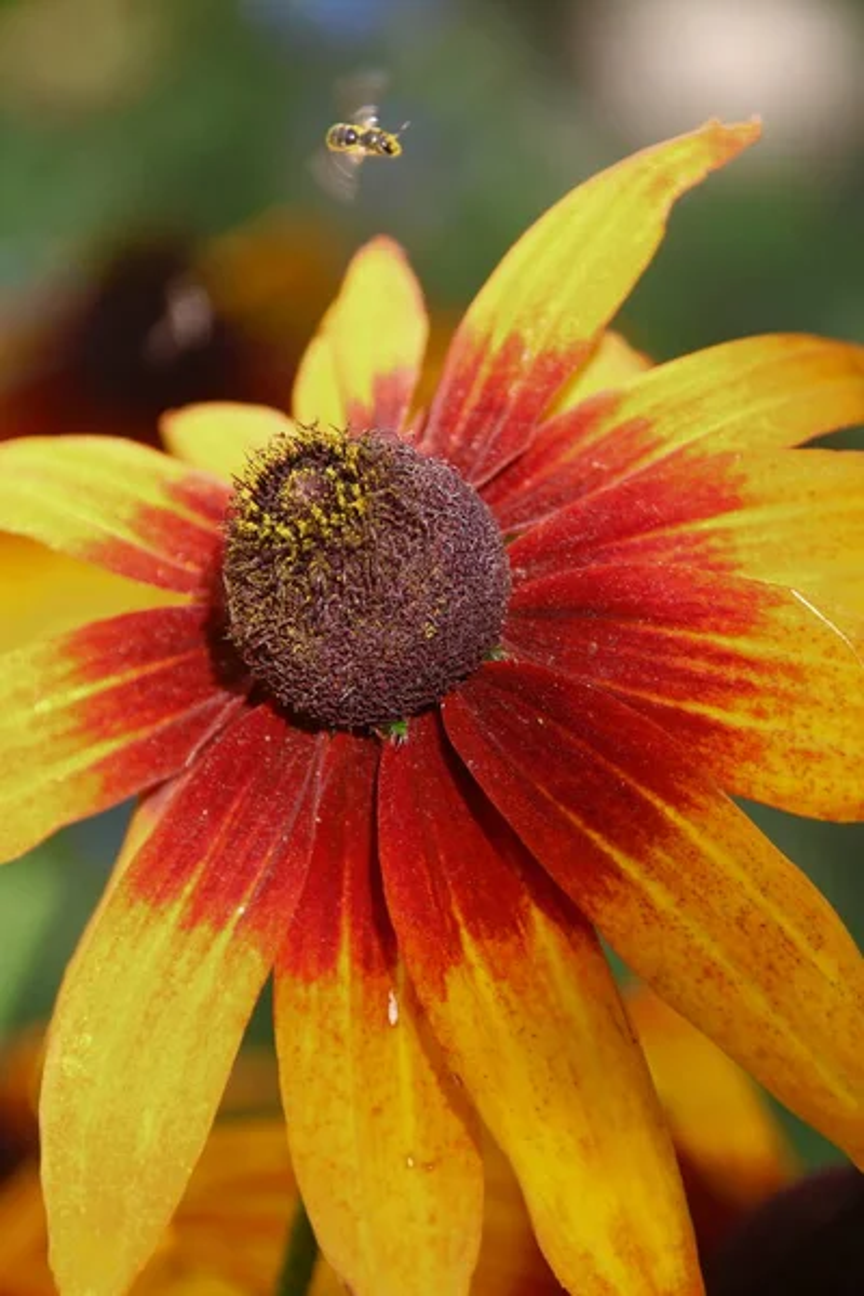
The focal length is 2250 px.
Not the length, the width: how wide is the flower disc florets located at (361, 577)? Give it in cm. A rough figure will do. 2 cm.
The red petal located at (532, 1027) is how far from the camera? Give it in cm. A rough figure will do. 13 cm.
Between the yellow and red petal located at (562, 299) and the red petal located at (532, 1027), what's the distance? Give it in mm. 53 mm.
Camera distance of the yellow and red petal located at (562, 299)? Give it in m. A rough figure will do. 0.16 m.
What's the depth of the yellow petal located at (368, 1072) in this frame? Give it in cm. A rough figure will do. 14 cm.
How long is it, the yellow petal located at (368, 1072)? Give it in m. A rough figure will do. 0.03 m.
